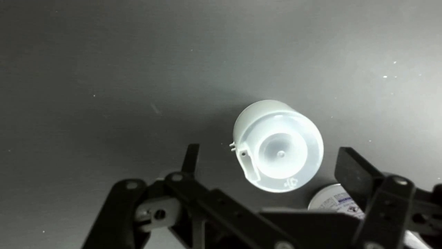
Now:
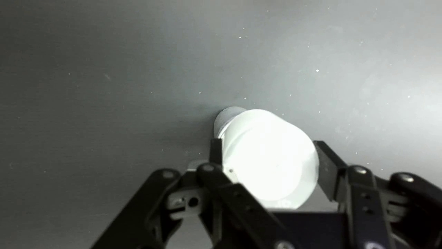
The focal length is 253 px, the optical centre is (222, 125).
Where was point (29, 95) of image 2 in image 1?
[31, 121]
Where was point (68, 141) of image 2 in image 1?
[85, 196]
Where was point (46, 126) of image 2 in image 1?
[54, 169]
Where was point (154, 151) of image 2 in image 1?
hidden
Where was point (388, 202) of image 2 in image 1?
on the gripper
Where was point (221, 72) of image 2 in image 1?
[338, 129]
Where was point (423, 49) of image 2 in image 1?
out of view
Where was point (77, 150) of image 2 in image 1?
[97, 209]
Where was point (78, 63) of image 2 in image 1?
[112, 82]
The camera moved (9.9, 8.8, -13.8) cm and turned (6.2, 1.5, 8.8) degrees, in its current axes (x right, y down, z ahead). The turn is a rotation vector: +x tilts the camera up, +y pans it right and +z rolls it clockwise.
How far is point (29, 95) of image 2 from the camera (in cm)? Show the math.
Same point in image 1: (31, 121)
Lens distortion: small
Corrected for the turn = (31, 121) rotated by (-6.2, -1.5, -8.8) degrees = (22, 179)
Parallax in y = 179 - 95 = 84 px
Pixels from centre = 179 - 125 = 54 px
Depth = (focal length · move down - pixels from centre · move ahead) / parallax = (253 · 8.8 - 54 · (-13.8)) / 84 = (2226.4 - (-745.2)) / 84 = 2971.6 / 84 = 35.4 cm
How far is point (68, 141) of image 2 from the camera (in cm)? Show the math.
Same point in image 1: (85, 196)
Lens distortion: small
Corrected for the turn = (85, 196) rotated by (-6.2, -1.5, -8.8) degrees = (86, 250)
Parallax in y = 250 - 141 = 109 px
Pixels from centre = 250 - 125 = 125 px
Depth = (focal length · move down - pixels from centre · move ahead) / parallax = (253 · 8.8 - 125 · (-13.8)) / 109 = (2226.4 - (-1725)) / 109 = 3951.4 / 109 = 36.3 cm
